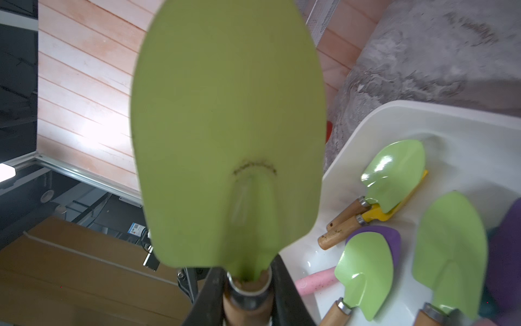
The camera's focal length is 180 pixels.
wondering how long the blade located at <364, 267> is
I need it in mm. roughly 101 mm
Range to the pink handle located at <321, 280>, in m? roughly 0.300 m
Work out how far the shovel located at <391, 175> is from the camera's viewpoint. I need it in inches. roughly 9.7 in
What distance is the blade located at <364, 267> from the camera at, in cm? roughly 24.5 cm
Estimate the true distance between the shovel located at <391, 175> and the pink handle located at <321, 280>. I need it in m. roughly 0.189 m
